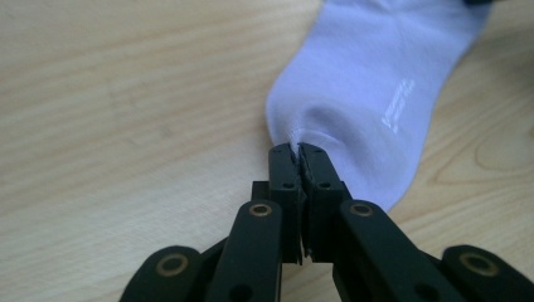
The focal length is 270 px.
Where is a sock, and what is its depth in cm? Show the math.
Location: (354, 91)
Opposite edges: (302, 47), (432, 106)
Span in pixels = sqrt((432 - 302)^2 + (106 - 47)^2) = 143 px
Actual span: about 7.6 cm
Depth = focal length * actual span / span in pixels = 270 * 7.6 / 143 = 14.3 cm
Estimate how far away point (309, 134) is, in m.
0.113
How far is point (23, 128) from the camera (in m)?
0.122
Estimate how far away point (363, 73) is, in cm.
14.1
